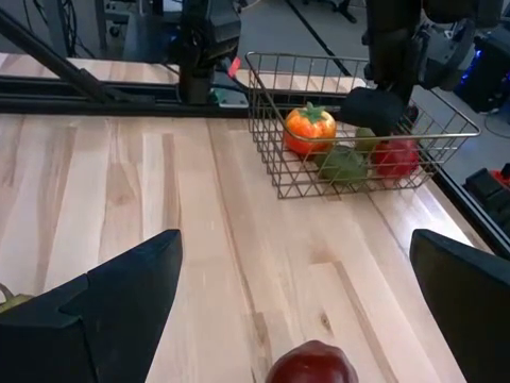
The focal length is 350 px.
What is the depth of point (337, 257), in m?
0.410
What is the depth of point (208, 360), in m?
0.299
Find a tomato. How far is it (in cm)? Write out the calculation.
Position in the image: (310, 122)
Edge pixels: (302, 155), (316, 108)
Size in the image = √((316 − 302)² + (155 − 108)²) = 49 px
True size ≈ 7.3 cm
Depth = focal length × true size ÷ size in the image = 350 × 7.3 ÷ 49 = 52.1 cm
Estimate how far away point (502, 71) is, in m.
2.800
